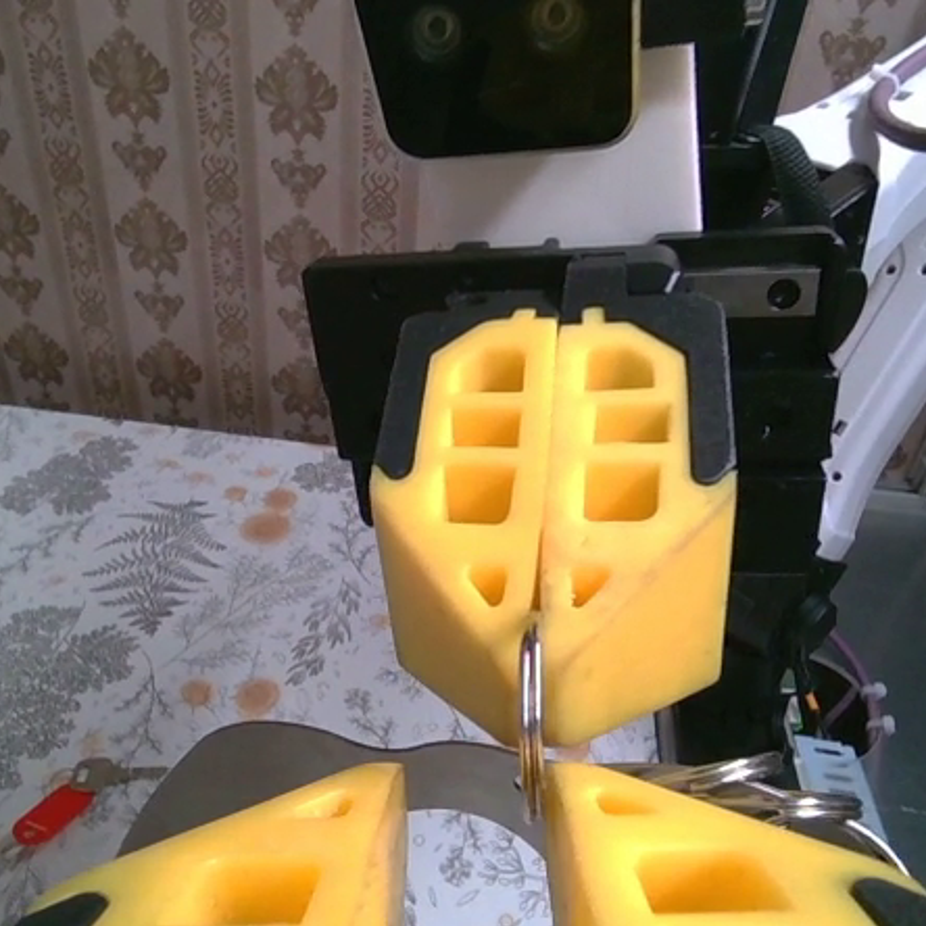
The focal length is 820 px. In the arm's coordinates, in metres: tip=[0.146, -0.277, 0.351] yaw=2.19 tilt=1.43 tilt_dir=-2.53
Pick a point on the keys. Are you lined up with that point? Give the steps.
Keys: at (55, 812)
Going straight down, the gripper lands: below the picture
Error right in the picture ≈ -0.210 m
Error up in the picture ≈ 0.211 m
Picture right, in the arm's axes = (cos(yaw), sin(yaw)) = (cos(2.19), sin(2.19)) = (-0.580, 0.814)
Picture up, in the arm's axes = (-sin(yaw), cos(yaw)) = (-0.814, -0.580)
Move = error right × picture right + error up × picture up = -0.210 × (-0.580, 0.814) + 0.211 × (-0.814, -0.580) = (-0.050, -0.293) m
New position = tip + move = (0.146, -0.277) + (-0.050, -0.293) = (0.096, -0.570) m
Distance to move = √((-0.050)² + (-0.293)²) = 0.297 m
Lined up (within 0.02 m)? 0.297 ≥ 0.02, so no
